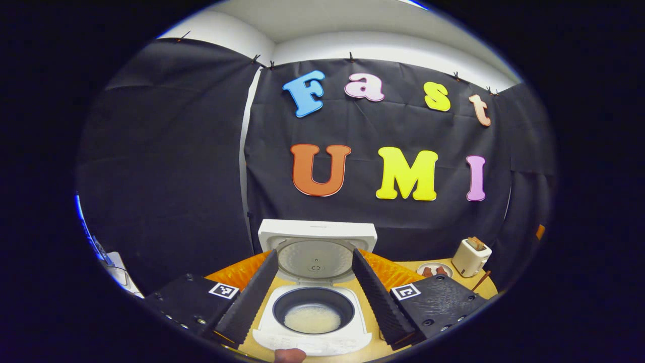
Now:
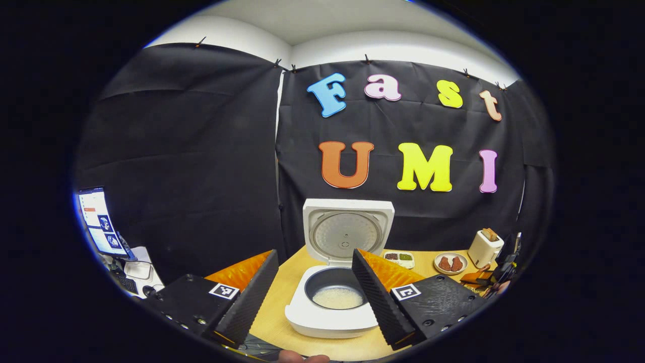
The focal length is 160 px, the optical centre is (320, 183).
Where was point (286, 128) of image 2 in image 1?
[257, 128]
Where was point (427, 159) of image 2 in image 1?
[410, 165]
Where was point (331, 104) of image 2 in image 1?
[307, 103]
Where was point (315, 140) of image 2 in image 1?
[287, 142]
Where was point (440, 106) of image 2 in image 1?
[426, 109]
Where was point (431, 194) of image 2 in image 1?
[413, 203]
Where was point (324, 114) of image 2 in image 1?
[299, 113]
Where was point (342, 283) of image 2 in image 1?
[317, 302]
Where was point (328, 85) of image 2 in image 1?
[306, 83]
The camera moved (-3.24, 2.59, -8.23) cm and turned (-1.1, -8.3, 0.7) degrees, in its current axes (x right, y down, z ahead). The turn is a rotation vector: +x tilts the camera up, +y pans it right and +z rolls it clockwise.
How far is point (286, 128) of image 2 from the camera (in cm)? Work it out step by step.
In image 1: (257, 128)
Lens distortion: too large to triangulate
Estimated depth ≈ 97.9 cm
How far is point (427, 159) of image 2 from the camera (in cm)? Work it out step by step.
In image 1: (410, 165)
Lens distortion: too large to triangulate
Estimated depth ≈ 72.5 cm
